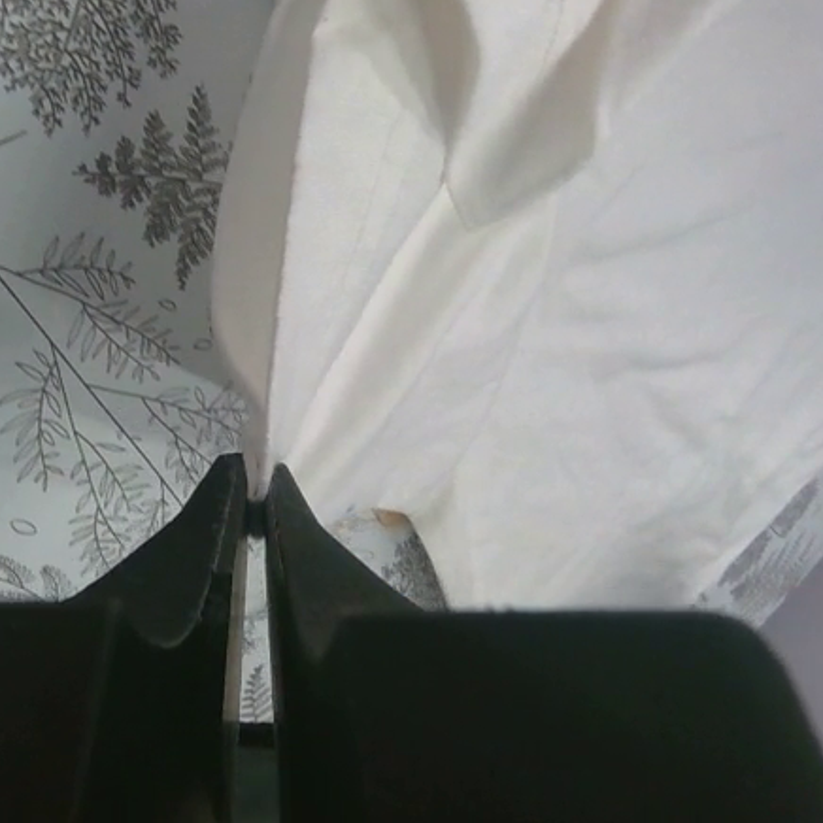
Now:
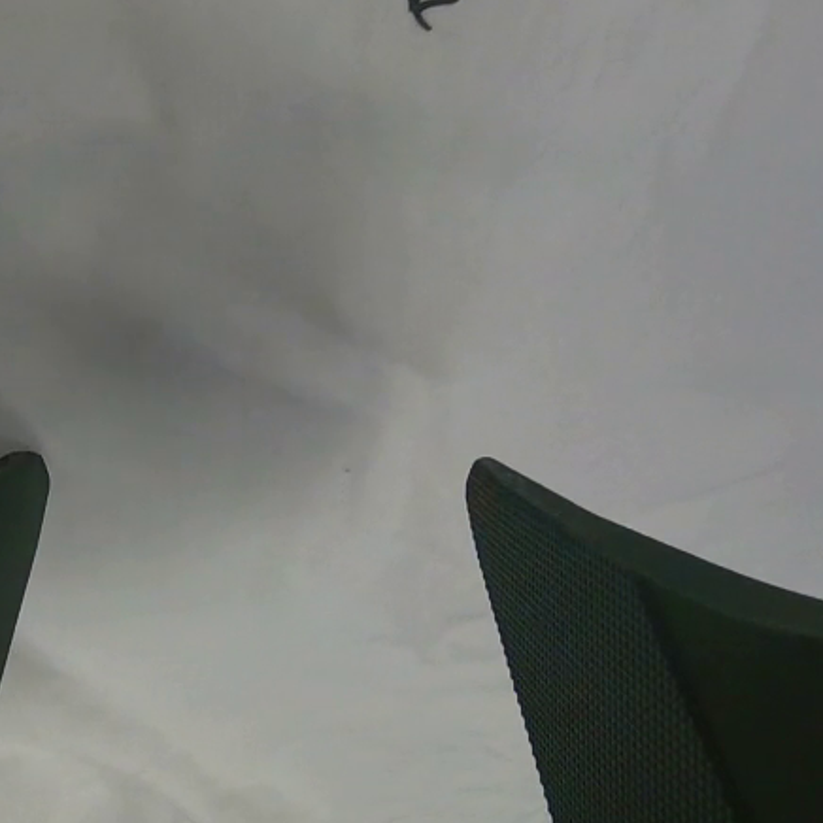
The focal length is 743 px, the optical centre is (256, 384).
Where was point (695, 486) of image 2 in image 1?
[735, 135]
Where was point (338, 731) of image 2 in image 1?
[465, 398]
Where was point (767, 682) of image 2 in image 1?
on the gripper
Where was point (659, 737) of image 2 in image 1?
on the gripper
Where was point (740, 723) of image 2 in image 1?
on the gripper
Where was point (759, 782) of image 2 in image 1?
on the gripper
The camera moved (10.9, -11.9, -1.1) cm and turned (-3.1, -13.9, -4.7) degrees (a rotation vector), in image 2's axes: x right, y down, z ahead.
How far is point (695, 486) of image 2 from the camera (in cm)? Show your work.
Same point in image 1: (735, 135)
Lens distortion: small
Without the rotation = (735, 135) rotated by (3.1, 13.9, 4.7) degrees = (1089, 84)
Parallax in y = 84 − 486 = -402 px
Pixels from centre = 84 − 384 = -300 px
Depth = (focal length × move down − pixels from centre × move ahead) ÷ parallax = (743 × (-11.9) − (-300) × (-1.1)) ÷ (-402) = (-8841.7 − 330) ÷ (-402) = -9171.7 ÷ (-402) = 22.8 cm
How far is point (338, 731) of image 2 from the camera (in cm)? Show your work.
Same point in image 1: (465, 398)
Lens distortion: small
Without the rotation = (465, 398) rotated by (3.1, 13.9, 4.7) degrees = (678, 384)
Parallax in y = 384 − 731 = -347 px
Pixels from centre = 384 − 384 = 0 px
Depth = (focal length × move down − pixels from centre × move ahead) ÷ parallax = (743 × (-11.9) − 0 × (-1.1)) ÷ (-347) = (-8841.7 − 0) ÷ (-347) = -8841.7 ÷ (-347) = 25.5 cm
